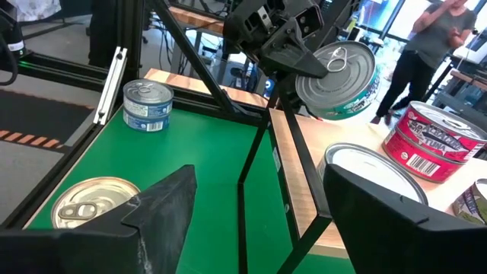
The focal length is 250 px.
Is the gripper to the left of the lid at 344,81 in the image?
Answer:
Yep
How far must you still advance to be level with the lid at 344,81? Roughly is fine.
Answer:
Close to 17 centimetres.
